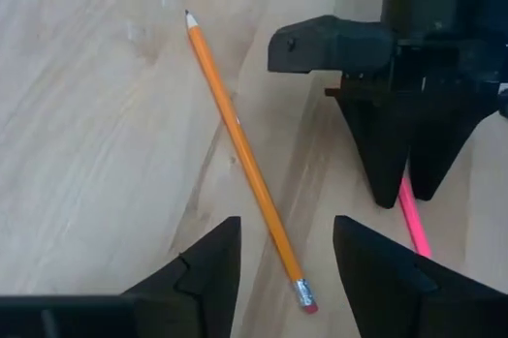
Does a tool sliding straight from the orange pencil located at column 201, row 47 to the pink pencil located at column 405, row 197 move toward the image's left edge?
no

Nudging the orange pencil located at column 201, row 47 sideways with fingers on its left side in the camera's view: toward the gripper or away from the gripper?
toward the gripper

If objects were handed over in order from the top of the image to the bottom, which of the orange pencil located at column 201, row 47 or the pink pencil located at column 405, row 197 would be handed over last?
the pink pencil

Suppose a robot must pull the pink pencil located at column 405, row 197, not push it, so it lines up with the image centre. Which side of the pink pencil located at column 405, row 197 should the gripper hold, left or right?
left

